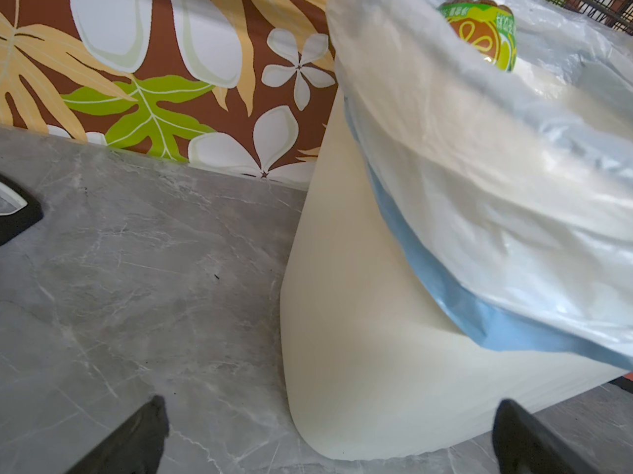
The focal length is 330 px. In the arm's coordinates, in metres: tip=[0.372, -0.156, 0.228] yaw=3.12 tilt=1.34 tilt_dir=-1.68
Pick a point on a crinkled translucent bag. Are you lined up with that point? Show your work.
Crinkled translucent bag: pixel (591, 211)
Where the gripper would land if it went straight down: below the picture
Offset right in the picture ≈ 0.035 m
Offset up in the picture ≈ 0.019 m
Picture right, in the arm's axes = (cos(yaw), sin(yaw)) = (cos(3.12), sin(3.12)) = (-1.000, 0.022)
Picture up, in the arm's axes = (-sin(yaw), cos(yaw)) = (-0.022, -1.000)
Move = offset right × picture right + offset up × picture up = 0.035 × (-1.000, 0.022) + 0.019 × (-0.022, -1.000) = (-0.035, -0.018) m
Goal = tip + move = (0.372, -0.156) + (-0.035, -0.018) = (0.337, -0.174) m
Distance to move = √((-0.035)² + (-0.018)²) = 0.039 m
Lined up (within 0.02 m)? 0.039 ≥ 0.02, so no
